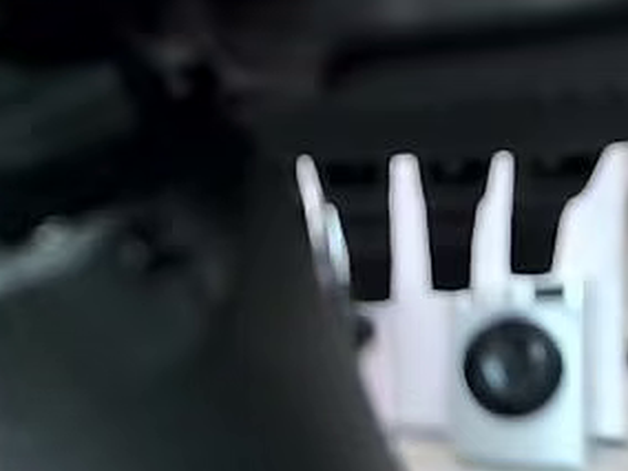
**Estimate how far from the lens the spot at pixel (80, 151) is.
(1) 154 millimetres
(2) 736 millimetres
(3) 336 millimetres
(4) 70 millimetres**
(4) 70 millimetres

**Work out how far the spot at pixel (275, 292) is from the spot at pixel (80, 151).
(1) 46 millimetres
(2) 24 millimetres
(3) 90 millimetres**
(2) 24 millimetres

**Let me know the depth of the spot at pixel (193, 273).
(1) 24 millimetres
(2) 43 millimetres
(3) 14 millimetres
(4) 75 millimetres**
(4) 75 millimetres

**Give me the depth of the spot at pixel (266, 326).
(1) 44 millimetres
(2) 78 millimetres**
(2) 78 millimetres

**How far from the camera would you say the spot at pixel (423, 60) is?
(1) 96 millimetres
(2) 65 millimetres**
(2) 65 millimetres

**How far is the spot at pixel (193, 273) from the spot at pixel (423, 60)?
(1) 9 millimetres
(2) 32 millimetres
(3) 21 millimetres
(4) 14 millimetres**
(2) 32 millimetres

